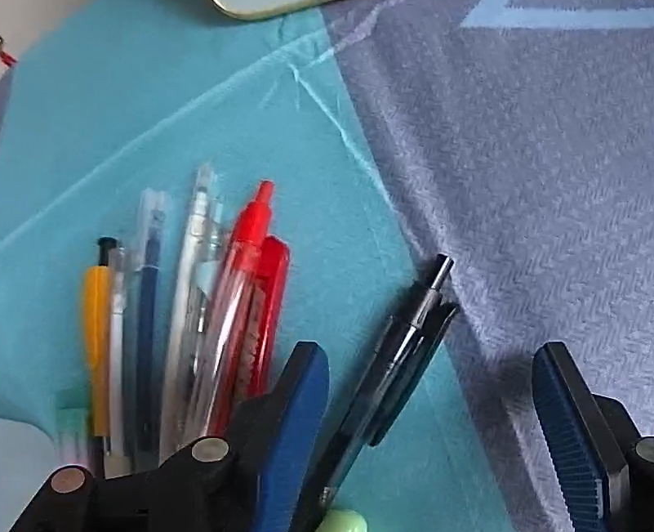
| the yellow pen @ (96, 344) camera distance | 180 mm. |
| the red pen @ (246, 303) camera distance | 156 mm. |
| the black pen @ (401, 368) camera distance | 134 mm. |
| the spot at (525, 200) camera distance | 137 mm. |
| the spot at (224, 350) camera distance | 151 mm. |
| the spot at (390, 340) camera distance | 136 mm. |
